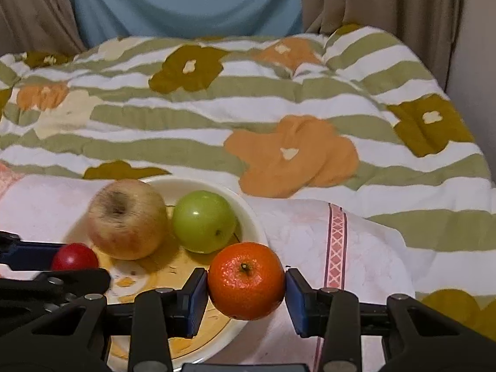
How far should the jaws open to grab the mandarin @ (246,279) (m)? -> 0.032
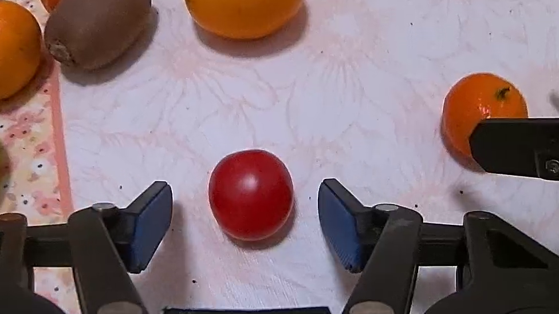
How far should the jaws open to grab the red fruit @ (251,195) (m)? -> 0.030
